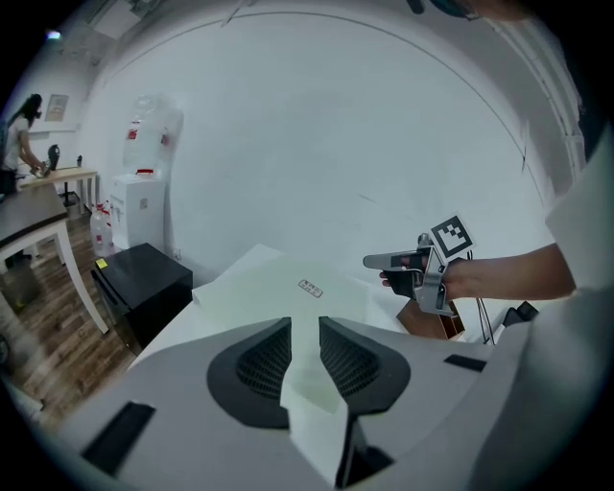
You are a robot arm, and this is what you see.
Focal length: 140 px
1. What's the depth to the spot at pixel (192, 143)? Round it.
0.58 m
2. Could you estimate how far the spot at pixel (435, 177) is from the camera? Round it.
0.54 m
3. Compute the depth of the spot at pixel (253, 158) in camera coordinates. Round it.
0.60 m
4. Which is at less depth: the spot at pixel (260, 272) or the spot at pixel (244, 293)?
the spot at pixel (244, 293)
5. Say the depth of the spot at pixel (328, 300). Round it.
0.27 m
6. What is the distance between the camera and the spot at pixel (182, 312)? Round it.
0.19 m
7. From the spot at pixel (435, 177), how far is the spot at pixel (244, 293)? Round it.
0.91 m
